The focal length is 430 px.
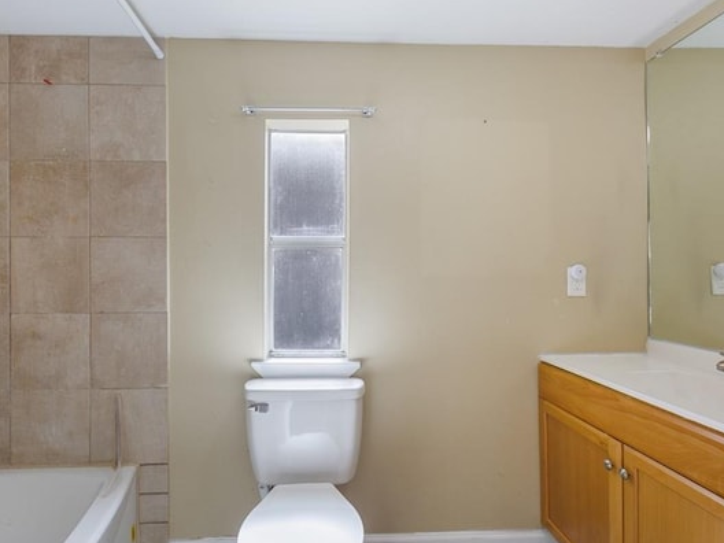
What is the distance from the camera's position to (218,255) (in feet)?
5.57

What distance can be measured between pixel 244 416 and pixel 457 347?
917mm

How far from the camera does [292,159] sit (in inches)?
72.9

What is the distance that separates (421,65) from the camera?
1788mm

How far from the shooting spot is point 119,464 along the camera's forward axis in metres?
1.61

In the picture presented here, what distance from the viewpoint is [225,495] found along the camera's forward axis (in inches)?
66.1

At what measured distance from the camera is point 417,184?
5.84 ft

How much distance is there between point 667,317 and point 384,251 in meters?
1.20

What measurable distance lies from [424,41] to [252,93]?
0.73 m

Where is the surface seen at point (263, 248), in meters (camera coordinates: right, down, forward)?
(-0.40, -0.09, 1.71)

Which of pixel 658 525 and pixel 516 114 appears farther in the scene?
pixel 516 114

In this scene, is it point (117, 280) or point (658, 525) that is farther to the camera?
point (117, 280)

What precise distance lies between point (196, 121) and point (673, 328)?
211cm

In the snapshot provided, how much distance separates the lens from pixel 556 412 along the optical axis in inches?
66.9

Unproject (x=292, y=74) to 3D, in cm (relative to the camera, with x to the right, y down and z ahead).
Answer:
(-29, -80, 173)

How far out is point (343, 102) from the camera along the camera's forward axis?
68.8 inches

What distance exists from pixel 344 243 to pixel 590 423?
1114 mm

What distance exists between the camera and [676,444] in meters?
1.17

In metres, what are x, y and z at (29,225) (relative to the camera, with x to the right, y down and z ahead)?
(-1.33, -0.18, 1.63)

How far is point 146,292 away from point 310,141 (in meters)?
0.94
